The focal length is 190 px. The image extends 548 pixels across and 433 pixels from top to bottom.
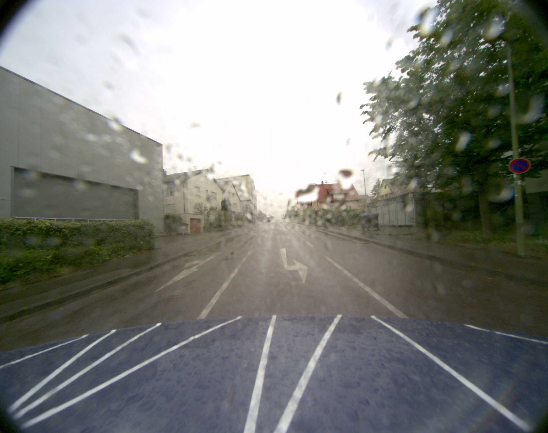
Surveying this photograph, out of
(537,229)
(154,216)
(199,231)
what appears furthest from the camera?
(199,231)

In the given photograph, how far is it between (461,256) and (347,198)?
43119 millimetres

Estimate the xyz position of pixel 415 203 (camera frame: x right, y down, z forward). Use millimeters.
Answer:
(8973, -936, 12255)

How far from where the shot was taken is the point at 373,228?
14135 mm

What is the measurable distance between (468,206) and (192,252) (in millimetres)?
15640

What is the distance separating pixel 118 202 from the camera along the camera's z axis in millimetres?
18080

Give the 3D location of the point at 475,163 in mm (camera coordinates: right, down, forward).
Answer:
(6798, -1887, 6537)

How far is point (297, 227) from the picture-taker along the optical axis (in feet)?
86.1

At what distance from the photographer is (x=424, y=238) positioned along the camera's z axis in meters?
8.77

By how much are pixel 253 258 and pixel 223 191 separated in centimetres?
3381

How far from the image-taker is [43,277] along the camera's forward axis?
5.64 m

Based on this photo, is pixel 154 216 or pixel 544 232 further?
pixel 154 216

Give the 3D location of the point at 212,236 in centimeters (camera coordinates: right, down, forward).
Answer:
(-610, 172, 1879)

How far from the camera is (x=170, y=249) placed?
10.9 meters

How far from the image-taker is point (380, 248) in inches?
351

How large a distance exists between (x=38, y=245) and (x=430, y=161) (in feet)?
48.2

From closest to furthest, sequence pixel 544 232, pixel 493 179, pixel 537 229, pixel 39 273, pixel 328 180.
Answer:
pixel 39 273, pixel 493 179, pixel 544 232, pixel 537 229, pixel 328 180

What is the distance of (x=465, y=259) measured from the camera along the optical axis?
587cm

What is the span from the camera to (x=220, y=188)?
125 feet

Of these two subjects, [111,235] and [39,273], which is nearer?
[39,273]

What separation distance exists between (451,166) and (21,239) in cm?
1431

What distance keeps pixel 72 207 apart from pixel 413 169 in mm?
22964

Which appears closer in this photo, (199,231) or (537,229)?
(537,229)
